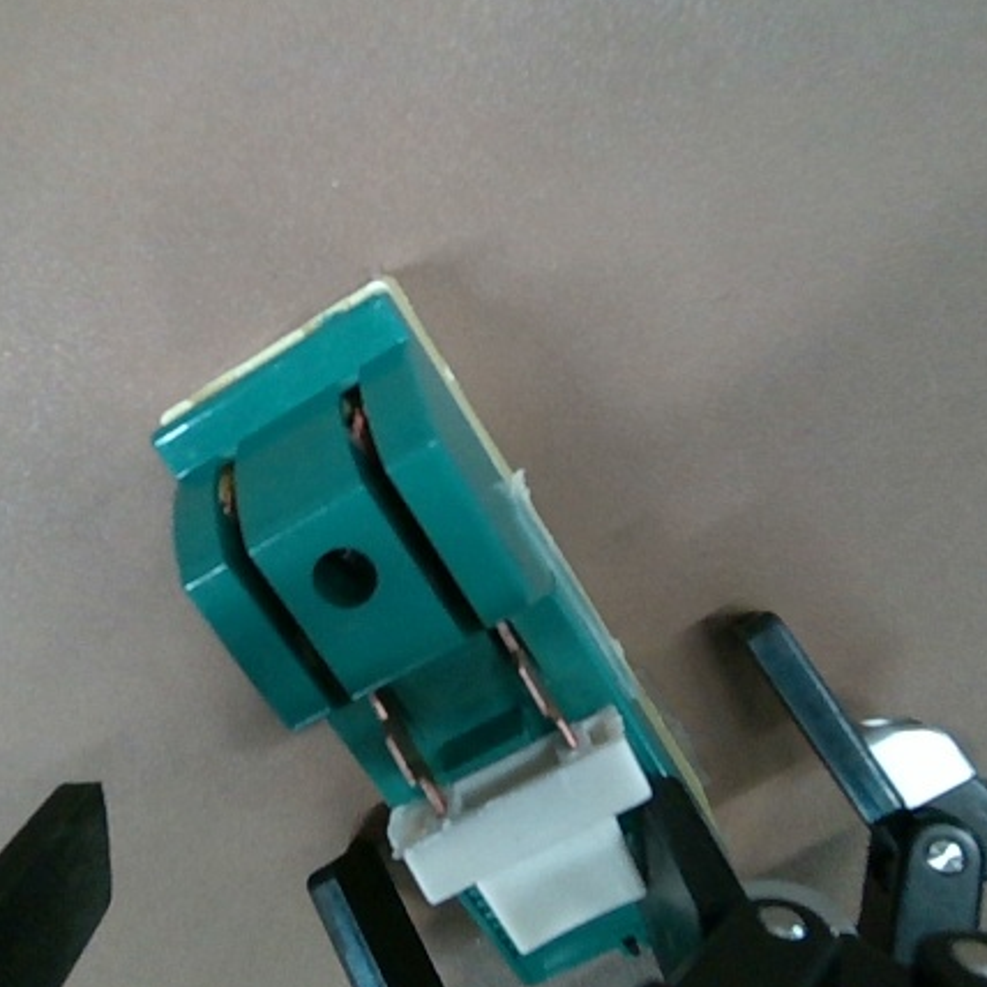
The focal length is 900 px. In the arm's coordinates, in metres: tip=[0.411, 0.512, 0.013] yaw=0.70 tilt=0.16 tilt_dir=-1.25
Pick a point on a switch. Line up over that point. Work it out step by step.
Switch: pixel (356, 536)
Where the gripper would land: (378, 751)
Gap right in the image ≈ 0.004 m
Gap up in the image ≈ 0.062 m
Image right, in the arm's axes = (cos(yaw), sin(yaw)) = (cos(0.70), sin(0.70)) = (0.765, 0.644)
Image up, in the arm's axes = (-sin(yaw), cos(yaw)) = (-0.644, 0.765)
Move = gap right × image right + gap up × image up = 0.004 × (0.765, 0.644) + 0.062 × (-0.644, 0.765) = (-0.037, 0.050) m
New position = tip + move = (0.411, 0.512) + (-0.037, 0.050) = (0.374, 0.562) m
Length of the move = √((-0.037)² + 0.050²) = 0.062 m
Already lined up (within 0.02 m)? 0.062 ≥ 0.02, so no
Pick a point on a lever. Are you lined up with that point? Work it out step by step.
Lever: pixel (529, 847)
Where the gripper would land: (378, 751)
Gap right in the image ≈ 0.027 m
Gap up in the image ≈ 0.013 m, after correcting for the viewing angle (in raw pixels, the point is below the landing spot)
Image right, in the arm's axes = (cos(yaw), sin(yaw)) = (cos(0.70), sin(0.70)) = (0.765, 0.644)
Image up, in the arm's axes = (-sin(yaw), cos(yaw)) = (-0.644, 0.765)
Move = gap right × image right + gap up × image up = 0.027 × (0.765, 0.644) + 0.013 × (-0.644, 0.765) = (0.012, 0.027) m
New position = tip + move = (0.411, 0.512) + (0.012, 0.027) = (0.423, 0.539) m
Length of the move = √(0.012² + 0.027²) = 0.030 m
Lined up (within 0.02 m)? 0.030 ≥ 0.02, so no
